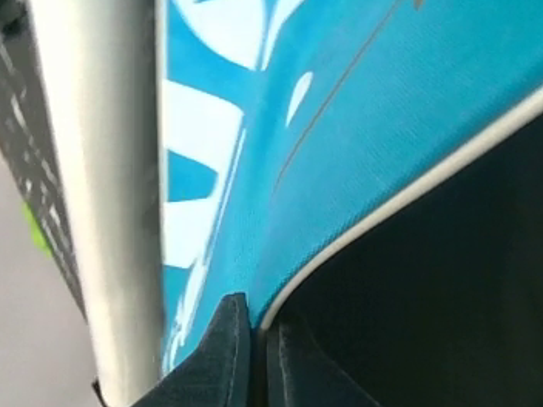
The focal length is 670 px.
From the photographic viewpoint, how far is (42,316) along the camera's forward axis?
0.779m

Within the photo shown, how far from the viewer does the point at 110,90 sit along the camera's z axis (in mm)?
331

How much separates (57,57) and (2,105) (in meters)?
0.332

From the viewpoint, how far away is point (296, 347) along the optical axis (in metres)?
0.106

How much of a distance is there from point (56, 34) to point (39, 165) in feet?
1.089

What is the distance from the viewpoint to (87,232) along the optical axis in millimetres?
413

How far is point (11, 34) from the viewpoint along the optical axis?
1.715ft

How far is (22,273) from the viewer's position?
30.14 inches

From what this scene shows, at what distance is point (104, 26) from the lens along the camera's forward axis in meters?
0.304

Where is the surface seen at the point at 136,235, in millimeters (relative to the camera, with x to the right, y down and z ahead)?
(-84, 20, 415)

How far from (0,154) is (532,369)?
58.8 centimetres

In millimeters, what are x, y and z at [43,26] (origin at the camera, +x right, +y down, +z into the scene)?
(-106, -82, 312)

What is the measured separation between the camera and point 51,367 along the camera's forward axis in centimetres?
78.6

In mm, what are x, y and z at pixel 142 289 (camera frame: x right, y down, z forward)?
(-88, 58, 452)

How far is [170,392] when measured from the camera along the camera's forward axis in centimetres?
8.7
